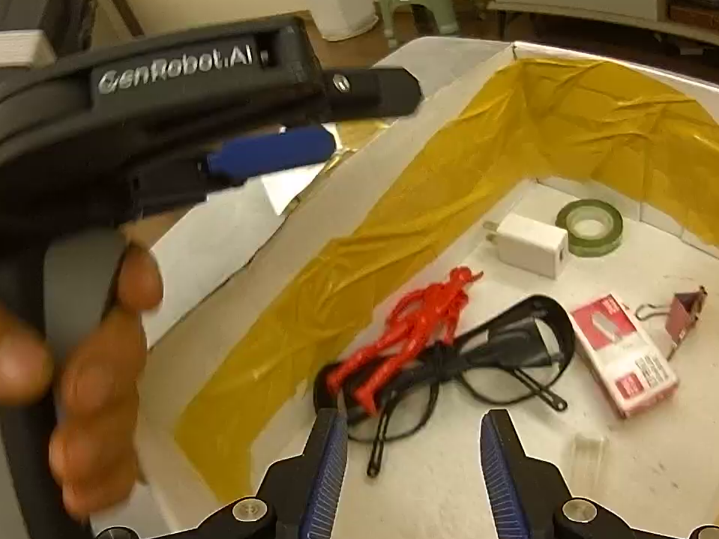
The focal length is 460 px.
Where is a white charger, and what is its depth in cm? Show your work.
Pixel: (531, 242)
Opposite edges: (519, 268), (535, 219)
Span in the image = sqrt((535 - 519)^2 + (268 - 219)^2) = 52 px
Actual span ≈ 3.3 cm
Distance from the camera = focal length * actual span / span in the image = 460 * 3.3 / 52 = 29.2 cm
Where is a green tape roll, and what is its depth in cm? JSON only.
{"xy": [589, 227], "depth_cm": 29.4}
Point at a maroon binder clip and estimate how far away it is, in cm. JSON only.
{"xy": [684, 311], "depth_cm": 21.8}
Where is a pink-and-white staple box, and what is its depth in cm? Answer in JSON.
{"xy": [623, 352], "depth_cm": 22.1}
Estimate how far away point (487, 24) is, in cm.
164.3
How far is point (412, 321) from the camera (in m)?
0.258
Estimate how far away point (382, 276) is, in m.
0.257
